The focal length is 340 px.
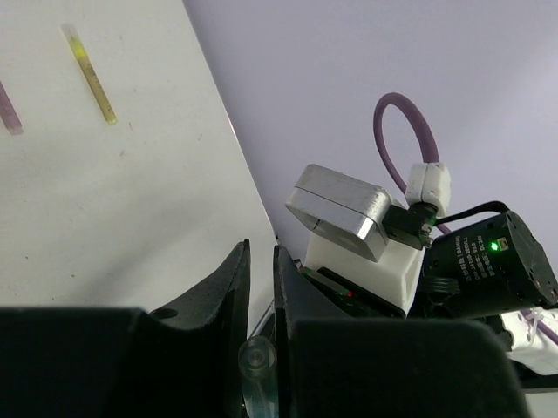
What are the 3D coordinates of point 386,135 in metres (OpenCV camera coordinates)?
(0.211, -0.148, 0.661)

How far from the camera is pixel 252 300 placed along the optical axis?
60.5 cm

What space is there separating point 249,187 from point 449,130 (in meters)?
0.392

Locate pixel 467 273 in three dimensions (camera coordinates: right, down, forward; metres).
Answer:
(0.112, 0.036, 0.200)

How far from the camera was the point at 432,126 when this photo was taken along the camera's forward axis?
62.7 centimetres

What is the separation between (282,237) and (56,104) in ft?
1.789

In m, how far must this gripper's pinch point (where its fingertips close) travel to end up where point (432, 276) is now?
0.126

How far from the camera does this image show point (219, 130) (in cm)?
64.7

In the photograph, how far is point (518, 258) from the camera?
18.1 centimetres

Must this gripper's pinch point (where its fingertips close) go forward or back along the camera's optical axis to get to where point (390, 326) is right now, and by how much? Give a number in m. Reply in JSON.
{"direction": "back", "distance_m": 0.116}

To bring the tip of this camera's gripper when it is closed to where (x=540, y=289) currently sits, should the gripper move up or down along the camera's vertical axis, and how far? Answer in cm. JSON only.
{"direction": "down", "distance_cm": 2.4}

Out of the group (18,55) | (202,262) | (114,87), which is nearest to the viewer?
(18,55)

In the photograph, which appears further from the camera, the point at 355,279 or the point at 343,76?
the point at 343,76

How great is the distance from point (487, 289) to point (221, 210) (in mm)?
453

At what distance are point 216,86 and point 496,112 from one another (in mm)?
544

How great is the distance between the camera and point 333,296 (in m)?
0.169

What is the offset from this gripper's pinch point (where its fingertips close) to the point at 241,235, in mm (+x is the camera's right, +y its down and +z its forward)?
(-60, 27, 479)

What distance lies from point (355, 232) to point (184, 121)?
0.484 meters

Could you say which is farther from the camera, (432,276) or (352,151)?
(352,151)

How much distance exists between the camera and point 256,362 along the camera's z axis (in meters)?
0.094

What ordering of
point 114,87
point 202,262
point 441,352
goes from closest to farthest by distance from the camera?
point 441,352 < point 114,87 < point 202,262

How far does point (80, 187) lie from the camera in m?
0.363

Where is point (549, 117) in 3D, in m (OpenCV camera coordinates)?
(0.449, -0.156, 0.558)

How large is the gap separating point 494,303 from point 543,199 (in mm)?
541

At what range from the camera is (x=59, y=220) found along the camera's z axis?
0.335 meters

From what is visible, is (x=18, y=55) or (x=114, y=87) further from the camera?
(x=114, y=87)

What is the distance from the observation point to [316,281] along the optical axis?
18.7 centimetres
